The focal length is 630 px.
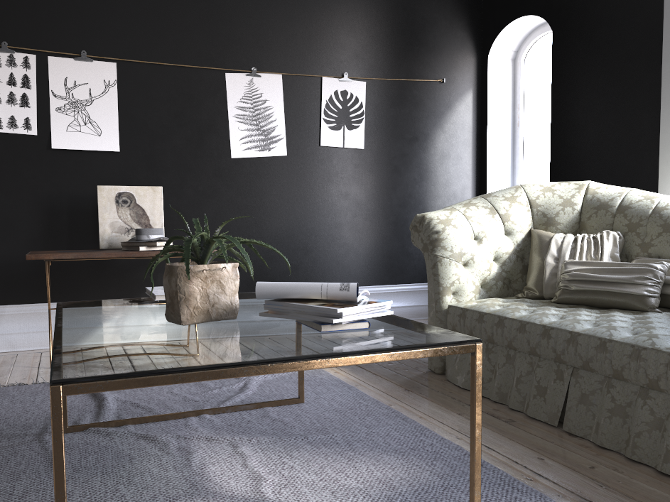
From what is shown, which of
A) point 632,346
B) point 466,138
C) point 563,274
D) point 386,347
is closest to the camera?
point 386,347

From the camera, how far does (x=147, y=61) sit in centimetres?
473

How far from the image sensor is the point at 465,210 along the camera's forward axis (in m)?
3.82

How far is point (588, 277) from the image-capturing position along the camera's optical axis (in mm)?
3172

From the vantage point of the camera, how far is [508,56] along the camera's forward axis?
5892 millimetres

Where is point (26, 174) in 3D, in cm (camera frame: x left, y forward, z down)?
(216, 444, -54)

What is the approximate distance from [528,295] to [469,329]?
0.45 metres

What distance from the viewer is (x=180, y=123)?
15.9 feet

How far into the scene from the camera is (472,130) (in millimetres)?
5896

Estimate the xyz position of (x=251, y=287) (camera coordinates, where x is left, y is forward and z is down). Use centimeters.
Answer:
(68, 511, 30)

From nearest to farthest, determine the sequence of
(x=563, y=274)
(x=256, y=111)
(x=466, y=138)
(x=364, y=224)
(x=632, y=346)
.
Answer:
(x=632, y=346) < (x=563, y=274) < (x=256, y=111) < (x=364, y=224) < (x=466, y=138)

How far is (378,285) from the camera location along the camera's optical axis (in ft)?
18.3

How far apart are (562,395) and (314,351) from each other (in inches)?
61.2

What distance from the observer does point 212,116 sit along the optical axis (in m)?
4.94

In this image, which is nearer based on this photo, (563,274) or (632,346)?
(632,346)

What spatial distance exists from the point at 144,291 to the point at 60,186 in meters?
0.96

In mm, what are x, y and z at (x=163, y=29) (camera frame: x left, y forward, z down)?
(1287, 4769, -1658)

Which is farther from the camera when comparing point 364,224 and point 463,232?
point 364,224

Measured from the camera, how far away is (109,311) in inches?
92.2

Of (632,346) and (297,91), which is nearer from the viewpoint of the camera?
(632,346)

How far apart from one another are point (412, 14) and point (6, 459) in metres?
4.73

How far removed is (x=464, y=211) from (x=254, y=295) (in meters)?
1.58

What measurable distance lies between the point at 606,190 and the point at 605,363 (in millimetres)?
1601
